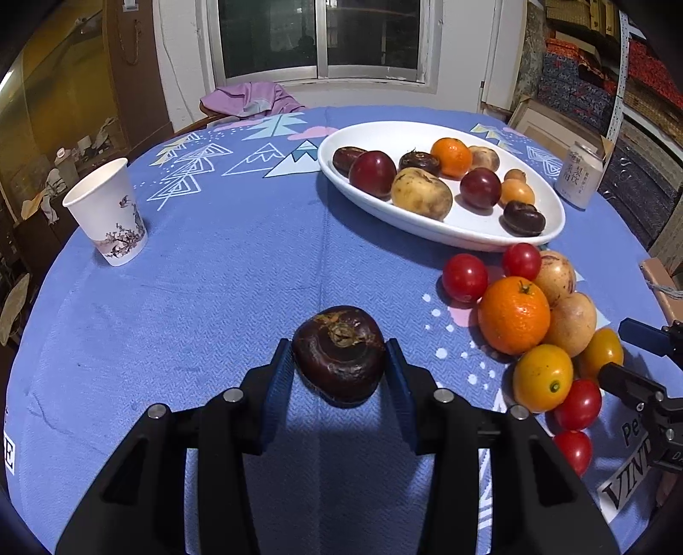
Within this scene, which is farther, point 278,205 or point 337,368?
point 278,205

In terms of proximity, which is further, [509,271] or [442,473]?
[509,271]

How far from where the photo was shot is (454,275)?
14.3 centimetres

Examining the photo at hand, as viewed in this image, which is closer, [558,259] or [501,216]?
[558,259]

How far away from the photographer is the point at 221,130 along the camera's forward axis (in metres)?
0.399

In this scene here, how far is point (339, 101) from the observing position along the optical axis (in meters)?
1.085

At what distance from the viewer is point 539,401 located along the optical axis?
89mm

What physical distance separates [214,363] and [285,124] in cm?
40.8

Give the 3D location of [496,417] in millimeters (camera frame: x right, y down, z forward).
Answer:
(52, 44, 66)

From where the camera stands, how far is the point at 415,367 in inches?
3.71

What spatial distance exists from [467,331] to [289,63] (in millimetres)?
1464

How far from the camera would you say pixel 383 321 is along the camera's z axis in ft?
0.486

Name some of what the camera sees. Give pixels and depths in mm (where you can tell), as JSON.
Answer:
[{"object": "blue tablecloth", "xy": [214, 264], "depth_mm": 180}, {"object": "dark water chestnut", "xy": [340, 354]}]

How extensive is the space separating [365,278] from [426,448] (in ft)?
0.387

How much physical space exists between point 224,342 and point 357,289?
0.283ft

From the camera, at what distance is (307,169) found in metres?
0.272

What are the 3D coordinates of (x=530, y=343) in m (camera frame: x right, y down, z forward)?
(0.102, 0.033, 0.109)

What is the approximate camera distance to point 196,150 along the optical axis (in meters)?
0.347
